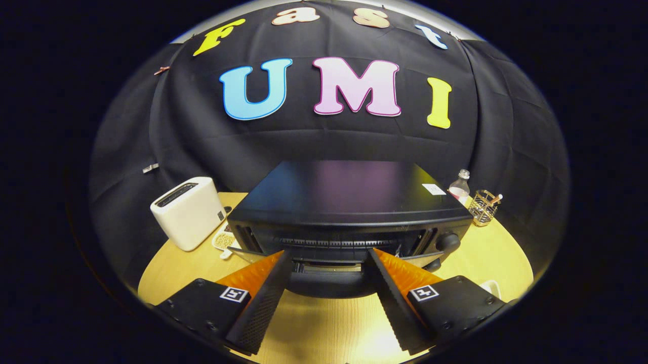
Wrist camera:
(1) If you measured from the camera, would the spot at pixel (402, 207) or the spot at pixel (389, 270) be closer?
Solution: the spot at pixel (389, 270)
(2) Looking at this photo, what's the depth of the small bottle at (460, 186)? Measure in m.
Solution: around 0.342 m
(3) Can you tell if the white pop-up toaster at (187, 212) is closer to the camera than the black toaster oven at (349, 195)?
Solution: no
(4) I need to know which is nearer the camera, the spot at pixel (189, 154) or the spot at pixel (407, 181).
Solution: the spot at pixel (407, 181)
